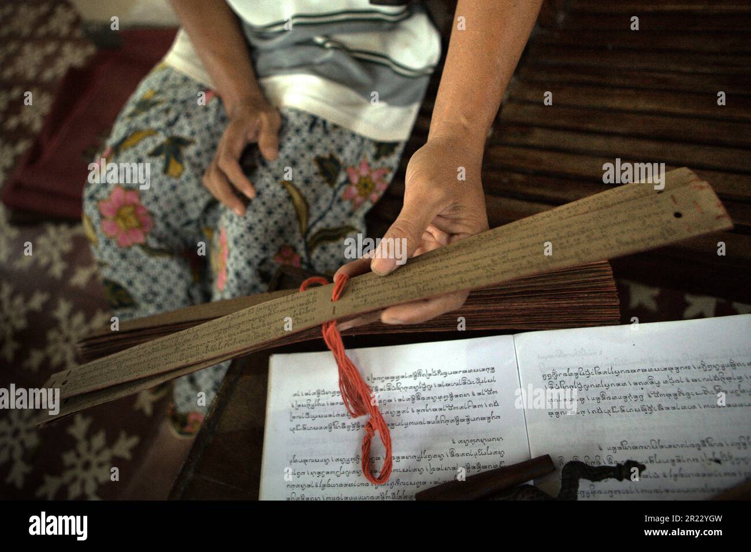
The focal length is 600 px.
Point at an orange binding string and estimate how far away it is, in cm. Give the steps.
Position in the image: (355, 388)
Edge pixels: (319, 277), (385, 481)
Apparent span = sqrt((385 - 319)^2 + (481 - 277)^2) = 214 px
Real span: about 15.9 cm
Distance = focal length * real span / apparent span = 600 * 15.9 / 214 = 44.6 cm
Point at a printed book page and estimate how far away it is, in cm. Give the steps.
Position in the image: (413, 408)
Edge pixels: (265, 441), (513, 392)
Apparent span = sqrt((513 - 265)^2 + (441 - 392)^2) = 253 px
Real span: about 19.2 cm
Distance = focal length * real span / apparent span = 600 * 19.2 / 253 = 45.5 cm
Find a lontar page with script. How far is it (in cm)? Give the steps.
Position in the image: (413, 279)
Edge pixels: (34, 421), (713, 195)
Apparent span = sqrt((713 - 34)^2 + (421 - 195)^2) = 716 px
Real span: about 48.4 cm
Distance = focal length * real span / apparent span = 600 * 48.4 / 716 = 40.6 cm
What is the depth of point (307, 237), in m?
0.612
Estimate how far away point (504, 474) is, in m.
0.416
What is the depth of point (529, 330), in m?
0.469
